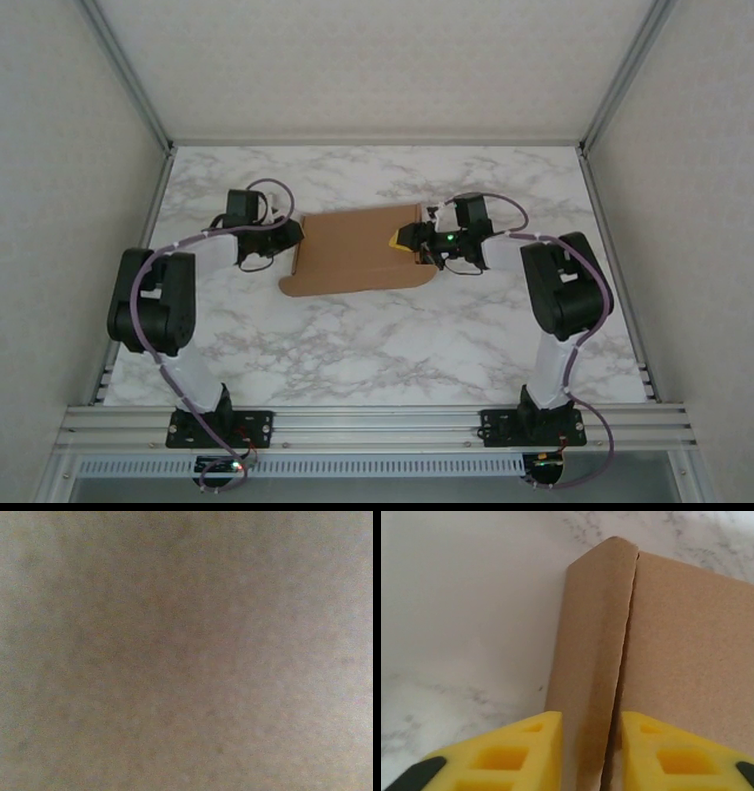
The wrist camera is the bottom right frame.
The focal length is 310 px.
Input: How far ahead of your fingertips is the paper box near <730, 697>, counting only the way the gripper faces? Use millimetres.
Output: 25 mm
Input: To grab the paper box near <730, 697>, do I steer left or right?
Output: Right
